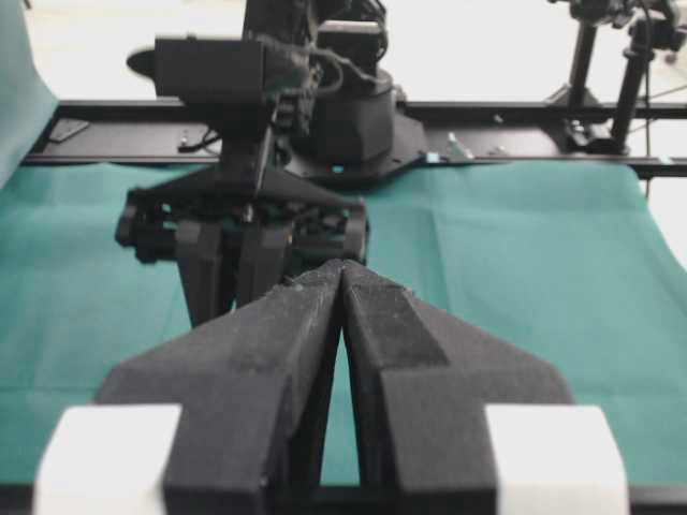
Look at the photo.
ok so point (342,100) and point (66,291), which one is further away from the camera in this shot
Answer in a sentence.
Point (342,100) is more distant.
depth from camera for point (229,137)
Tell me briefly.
Estimated at 34.3 cm.
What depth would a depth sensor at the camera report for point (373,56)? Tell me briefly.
61.7 cm, roughly.
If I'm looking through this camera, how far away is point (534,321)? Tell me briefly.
Roughly 51.6 cm.
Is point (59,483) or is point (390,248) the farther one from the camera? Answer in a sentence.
Point (390,248) is deeper.
